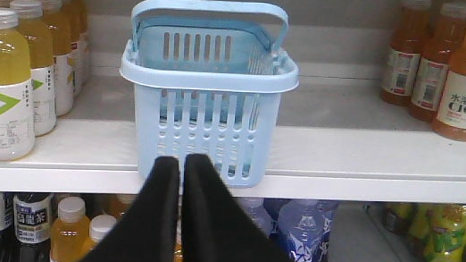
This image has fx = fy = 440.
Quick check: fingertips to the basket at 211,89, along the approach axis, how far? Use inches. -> 12.4 in
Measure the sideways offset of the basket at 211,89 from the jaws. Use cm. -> right 3.5 cm
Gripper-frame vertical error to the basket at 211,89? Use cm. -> down 10.8 cm
